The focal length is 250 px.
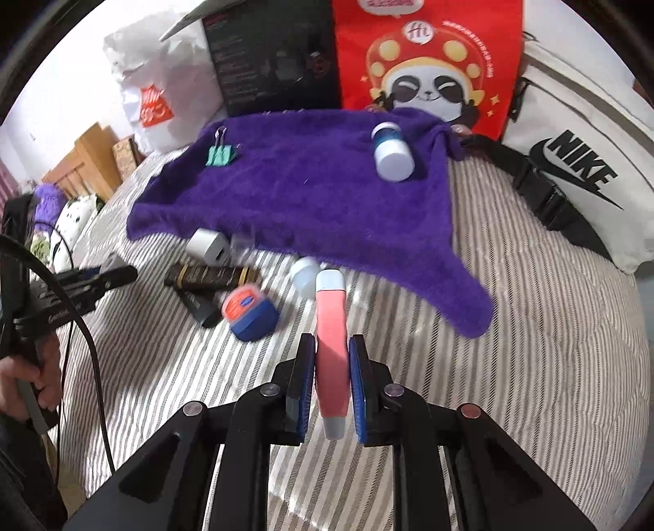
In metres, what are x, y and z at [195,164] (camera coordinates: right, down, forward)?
(-0.193, -0.160, 0.292)

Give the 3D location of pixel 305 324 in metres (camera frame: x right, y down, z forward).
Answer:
(-0.018, 0.033, 0.173)

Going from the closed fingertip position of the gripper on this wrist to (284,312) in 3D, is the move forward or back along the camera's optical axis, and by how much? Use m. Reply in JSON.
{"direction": "forward", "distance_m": 0.050}

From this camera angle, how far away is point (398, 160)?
0.215 metres

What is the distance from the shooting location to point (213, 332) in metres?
0.176

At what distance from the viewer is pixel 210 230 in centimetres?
20.6

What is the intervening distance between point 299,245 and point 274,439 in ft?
0.471

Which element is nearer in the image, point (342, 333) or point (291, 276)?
point (342, 333)

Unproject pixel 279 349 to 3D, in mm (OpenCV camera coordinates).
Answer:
(-36, 50, 165)

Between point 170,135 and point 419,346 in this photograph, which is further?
point 170,135

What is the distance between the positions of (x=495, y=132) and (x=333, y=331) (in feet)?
1.118

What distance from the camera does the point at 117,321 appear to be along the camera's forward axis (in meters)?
0.190

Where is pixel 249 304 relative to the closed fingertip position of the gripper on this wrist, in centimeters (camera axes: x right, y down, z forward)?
(-5.7, -1.8, 3.4)

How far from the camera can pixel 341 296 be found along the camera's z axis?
0.431ft

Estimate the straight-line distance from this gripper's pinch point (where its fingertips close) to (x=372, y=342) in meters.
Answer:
0.041

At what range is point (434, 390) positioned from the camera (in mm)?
139

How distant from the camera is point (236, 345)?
0.169 meters

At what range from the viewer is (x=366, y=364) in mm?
90

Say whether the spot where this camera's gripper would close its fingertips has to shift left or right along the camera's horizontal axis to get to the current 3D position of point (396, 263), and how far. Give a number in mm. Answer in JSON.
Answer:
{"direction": "right", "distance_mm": 42}

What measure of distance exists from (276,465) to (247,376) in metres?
0.064

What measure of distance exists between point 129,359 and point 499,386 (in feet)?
0.994

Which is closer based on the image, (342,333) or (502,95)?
(342,333)

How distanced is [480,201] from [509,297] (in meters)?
0.112

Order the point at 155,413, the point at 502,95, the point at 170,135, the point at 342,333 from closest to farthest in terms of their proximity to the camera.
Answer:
the point at 342,333 < the point at 155,413 < the point at 502,95 < the point at 170,135

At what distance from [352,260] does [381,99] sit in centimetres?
24.0

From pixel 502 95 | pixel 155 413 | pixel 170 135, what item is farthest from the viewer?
pixel 170 135

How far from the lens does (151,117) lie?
0.923 feet
